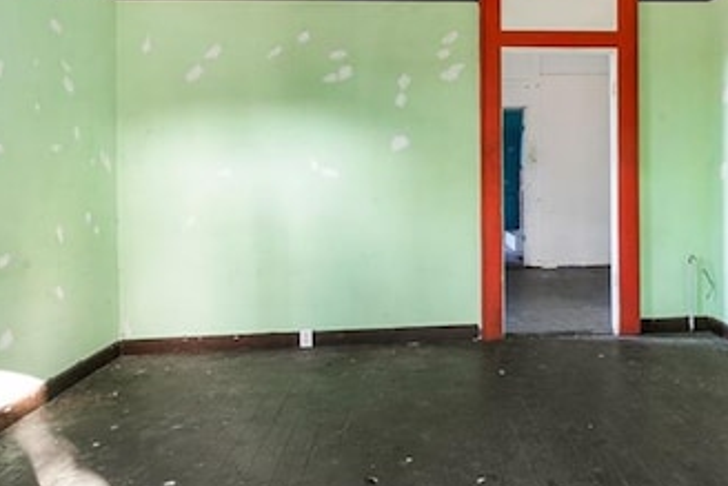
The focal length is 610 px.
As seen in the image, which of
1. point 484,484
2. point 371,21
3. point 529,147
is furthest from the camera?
point 529,147

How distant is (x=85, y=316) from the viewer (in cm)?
421

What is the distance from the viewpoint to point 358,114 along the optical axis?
171 inches

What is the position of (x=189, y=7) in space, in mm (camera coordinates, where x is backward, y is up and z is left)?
(-4321, 1680, 1211)

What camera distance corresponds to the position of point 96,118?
419cm

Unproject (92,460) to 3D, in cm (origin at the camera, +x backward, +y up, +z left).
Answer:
(-307, -93, 117)

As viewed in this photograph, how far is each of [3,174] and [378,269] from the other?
232cm

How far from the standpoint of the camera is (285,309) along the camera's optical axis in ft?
15.1

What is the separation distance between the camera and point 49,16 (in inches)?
142

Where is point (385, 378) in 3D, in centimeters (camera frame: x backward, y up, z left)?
(-390, -80, -16)

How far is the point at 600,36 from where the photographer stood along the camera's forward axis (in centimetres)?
419

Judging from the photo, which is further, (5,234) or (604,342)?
(604,342)

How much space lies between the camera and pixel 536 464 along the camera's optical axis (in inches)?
107

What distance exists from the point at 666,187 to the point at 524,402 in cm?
211

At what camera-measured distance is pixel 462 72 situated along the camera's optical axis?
4264 millimetres

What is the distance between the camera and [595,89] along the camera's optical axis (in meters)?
7.28

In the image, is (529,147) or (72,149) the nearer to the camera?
(72,149)

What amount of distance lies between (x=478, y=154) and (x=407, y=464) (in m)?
2.31

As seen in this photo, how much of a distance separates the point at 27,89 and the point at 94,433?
1.81m

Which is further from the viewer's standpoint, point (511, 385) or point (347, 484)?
point (511, 385)

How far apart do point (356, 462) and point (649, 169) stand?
3007 mm

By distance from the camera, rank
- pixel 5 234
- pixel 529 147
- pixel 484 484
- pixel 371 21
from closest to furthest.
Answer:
pixel 484 484
pixel 5 234
pixel 371 21
pixel 529 147

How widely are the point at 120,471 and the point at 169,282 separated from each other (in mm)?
1828
